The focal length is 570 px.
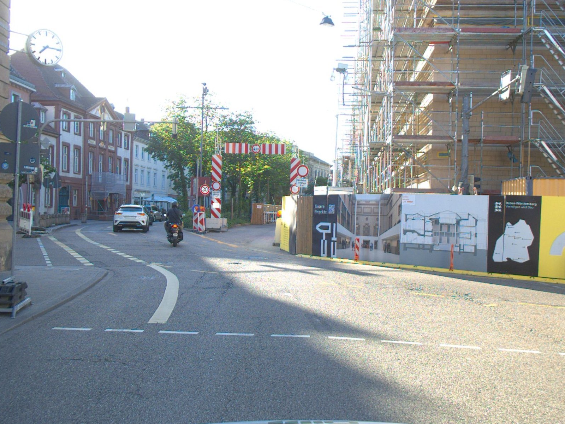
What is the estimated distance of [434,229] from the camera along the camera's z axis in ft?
52.6

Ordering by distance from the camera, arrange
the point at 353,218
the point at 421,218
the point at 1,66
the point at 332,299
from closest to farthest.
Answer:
the point at 332,299, the point at 1,66, the point at 421,218, the point at 353,218

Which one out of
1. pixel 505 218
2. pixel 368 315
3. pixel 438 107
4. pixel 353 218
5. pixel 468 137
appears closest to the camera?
pixel 368 315

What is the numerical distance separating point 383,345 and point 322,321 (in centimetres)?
151

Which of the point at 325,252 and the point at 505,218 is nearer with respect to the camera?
the point at 505,218

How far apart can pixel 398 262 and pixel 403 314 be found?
779cm

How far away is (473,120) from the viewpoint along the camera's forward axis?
2408 centimetres

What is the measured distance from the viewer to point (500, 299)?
1080cm

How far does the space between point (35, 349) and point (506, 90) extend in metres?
21.5

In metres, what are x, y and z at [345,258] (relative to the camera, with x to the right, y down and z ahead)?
(1.97, 1.38, 17.72)

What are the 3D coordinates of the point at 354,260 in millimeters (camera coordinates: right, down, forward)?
(2191, 1411, 17417)

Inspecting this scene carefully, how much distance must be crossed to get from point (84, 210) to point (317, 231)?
4684 cm

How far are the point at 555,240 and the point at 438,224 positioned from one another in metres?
3.00

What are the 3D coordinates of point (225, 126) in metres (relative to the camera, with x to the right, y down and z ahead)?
(-5.29, -7.49, 52.60)

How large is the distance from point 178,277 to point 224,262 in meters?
3.38

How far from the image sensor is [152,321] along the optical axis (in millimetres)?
7845

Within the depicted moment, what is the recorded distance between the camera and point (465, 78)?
79.1 ft

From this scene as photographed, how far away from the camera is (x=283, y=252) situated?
20.1 meters

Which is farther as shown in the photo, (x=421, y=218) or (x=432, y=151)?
(x=432, y=151)

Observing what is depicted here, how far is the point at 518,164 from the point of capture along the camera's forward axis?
24.0 meters

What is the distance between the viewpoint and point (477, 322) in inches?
331

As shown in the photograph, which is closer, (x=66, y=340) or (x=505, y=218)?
(x=66, y=340)

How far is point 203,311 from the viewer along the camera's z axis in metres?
8.67
